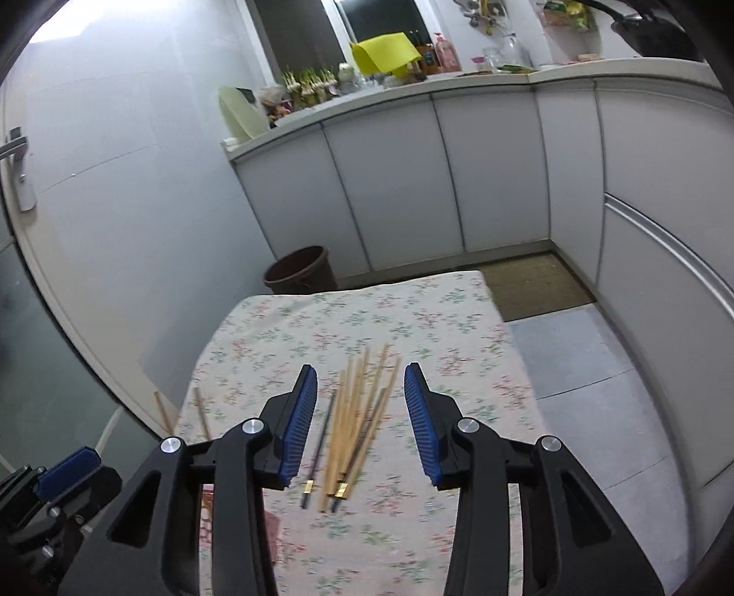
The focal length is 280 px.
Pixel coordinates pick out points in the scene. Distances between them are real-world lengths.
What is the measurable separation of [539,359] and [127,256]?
1.130 metres

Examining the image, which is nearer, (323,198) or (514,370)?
(514,370)

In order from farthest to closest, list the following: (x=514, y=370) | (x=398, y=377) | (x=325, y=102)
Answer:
(x=325, y=102) > (x=398, y=377) > (x=514, y=370)

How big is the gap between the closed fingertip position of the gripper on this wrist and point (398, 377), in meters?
0.305

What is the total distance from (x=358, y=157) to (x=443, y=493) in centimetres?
99.6

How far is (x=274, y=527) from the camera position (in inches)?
10.40

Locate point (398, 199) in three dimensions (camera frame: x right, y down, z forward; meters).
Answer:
(0.136, -0.391, 0.997)

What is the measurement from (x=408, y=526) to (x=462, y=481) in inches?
10.22

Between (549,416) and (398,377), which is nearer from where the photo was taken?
(398,377)

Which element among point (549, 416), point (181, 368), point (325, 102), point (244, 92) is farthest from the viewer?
point (325, 102)

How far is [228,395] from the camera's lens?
488 mm

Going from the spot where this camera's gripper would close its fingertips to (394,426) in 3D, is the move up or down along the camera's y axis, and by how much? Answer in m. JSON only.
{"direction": "down", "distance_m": 0.128}

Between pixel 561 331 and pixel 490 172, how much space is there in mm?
612

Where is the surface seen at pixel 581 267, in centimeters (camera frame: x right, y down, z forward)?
(78.3, -13.3, 77.6)

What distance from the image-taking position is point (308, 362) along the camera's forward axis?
50.5cm

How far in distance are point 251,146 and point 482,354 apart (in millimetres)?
1037

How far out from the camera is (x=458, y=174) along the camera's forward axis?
2.983 feet

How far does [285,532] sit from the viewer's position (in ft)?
0.844

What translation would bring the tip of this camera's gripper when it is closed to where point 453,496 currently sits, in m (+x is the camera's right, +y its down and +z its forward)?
(0.101, 0.177, 0.120)

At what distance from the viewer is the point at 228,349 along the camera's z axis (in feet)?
1.898

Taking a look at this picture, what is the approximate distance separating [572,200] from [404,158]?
615 millimetres

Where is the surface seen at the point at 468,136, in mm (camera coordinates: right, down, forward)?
(375, -591, 817)

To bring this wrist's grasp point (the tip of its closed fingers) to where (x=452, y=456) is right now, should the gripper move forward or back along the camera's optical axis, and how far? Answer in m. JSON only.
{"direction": "back", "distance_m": 0.061}

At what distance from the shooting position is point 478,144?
2.713 feet

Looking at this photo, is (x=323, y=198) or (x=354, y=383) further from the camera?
(x=323, y=198)

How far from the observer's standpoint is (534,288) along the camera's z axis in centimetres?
91.8

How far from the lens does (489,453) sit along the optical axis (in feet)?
0.211
